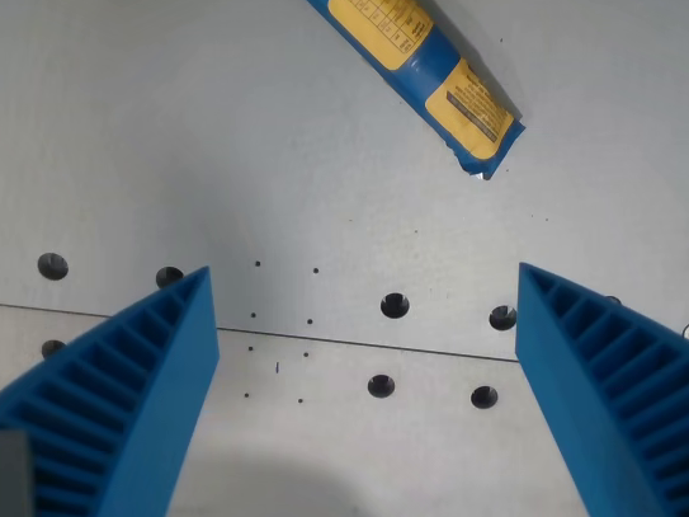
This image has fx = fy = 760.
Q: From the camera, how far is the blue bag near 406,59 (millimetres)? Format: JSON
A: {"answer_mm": 395}
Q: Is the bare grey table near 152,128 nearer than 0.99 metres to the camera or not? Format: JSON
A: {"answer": true}
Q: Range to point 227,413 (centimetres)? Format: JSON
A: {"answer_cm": 51.7}
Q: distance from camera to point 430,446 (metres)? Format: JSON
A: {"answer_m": 0.523}
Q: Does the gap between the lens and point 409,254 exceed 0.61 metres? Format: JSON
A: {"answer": false}
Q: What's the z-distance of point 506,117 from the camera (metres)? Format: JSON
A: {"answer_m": 0.415}
